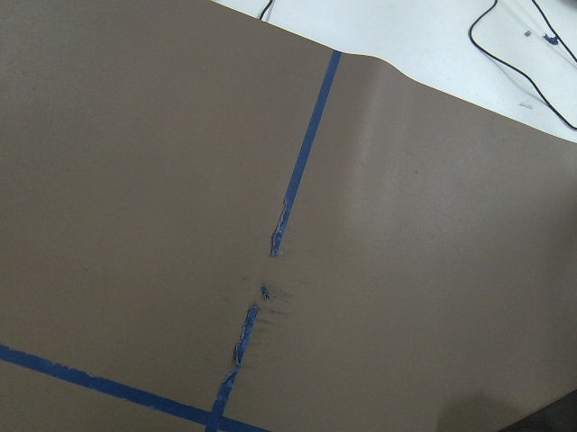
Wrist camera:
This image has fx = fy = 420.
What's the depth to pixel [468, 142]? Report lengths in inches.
18.7
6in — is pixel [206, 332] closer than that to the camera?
nope
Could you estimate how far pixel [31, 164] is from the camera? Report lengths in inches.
14.8
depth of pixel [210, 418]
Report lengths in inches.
13.2
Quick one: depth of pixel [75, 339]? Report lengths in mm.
336
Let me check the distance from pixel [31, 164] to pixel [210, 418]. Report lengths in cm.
27.1
